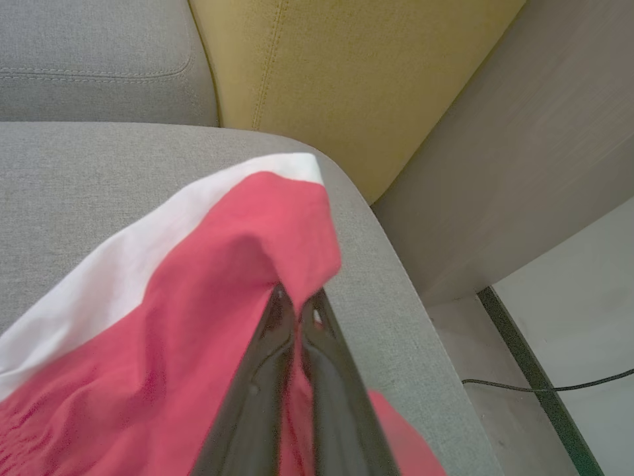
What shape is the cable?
Long, thin and gently curved
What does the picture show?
A gripper holds up a red and white cloth over a grey upholstered seat, with a yellow upholstered section behind it and a thin dark cable on the right.
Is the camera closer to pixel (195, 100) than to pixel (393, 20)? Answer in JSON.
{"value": false}
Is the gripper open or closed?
Closed on some fabric
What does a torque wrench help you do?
It tightens a bolt or nut to a specific torque.
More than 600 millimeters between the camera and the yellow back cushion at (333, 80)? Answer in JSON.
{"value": false}
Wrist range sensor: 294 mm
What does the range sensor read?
294 mm
